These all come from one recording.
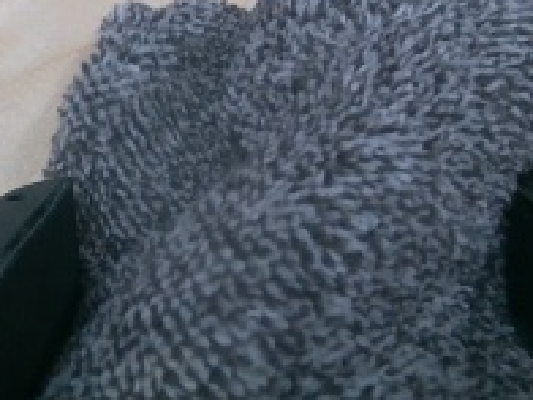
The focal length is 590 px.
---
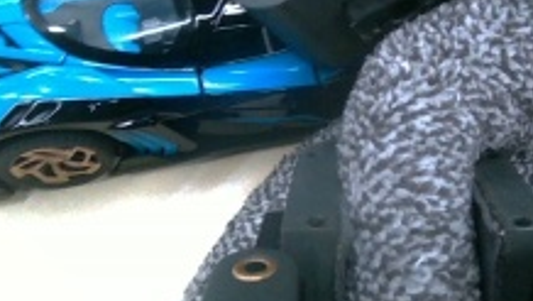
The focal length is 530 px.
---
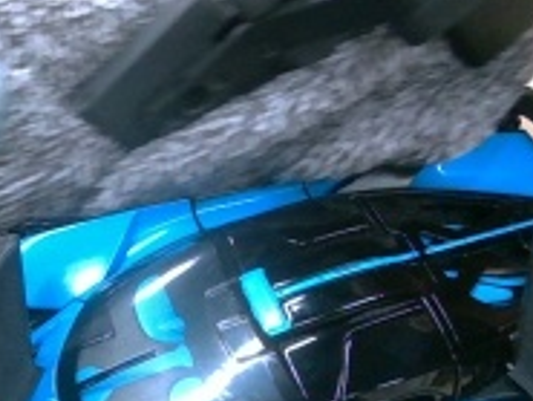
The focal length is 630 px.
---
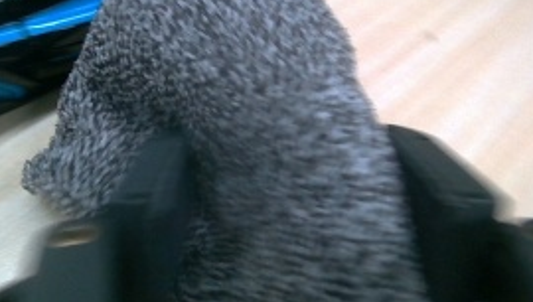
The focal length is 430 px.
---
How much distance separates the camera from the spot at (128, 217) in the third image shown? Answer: The camera sees the spot at (128, 217) in the third image shown at a depth of 11.0 cm.
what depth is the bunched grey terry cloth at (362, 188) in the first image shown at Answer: Looking through the camera, the bunched grey terry cloth at (362, 188) in the first image shown is about 7.3 cm away.
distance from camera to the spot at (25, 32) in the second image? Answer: The range from the camera to the spot at (25, 32) in the second image is 11.5 cm.
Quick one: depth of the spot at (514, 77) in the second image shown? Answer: The estimated depth of the spot at (514, 77) in the second image shown from the camera is 7.1 cm.
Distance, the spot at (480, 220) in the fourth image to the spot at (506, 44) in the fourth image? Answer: The estimated distance from the spot at (506, 44) in the fourth image to the spot at (480, 220) in the fourth image is 14.5 cm.
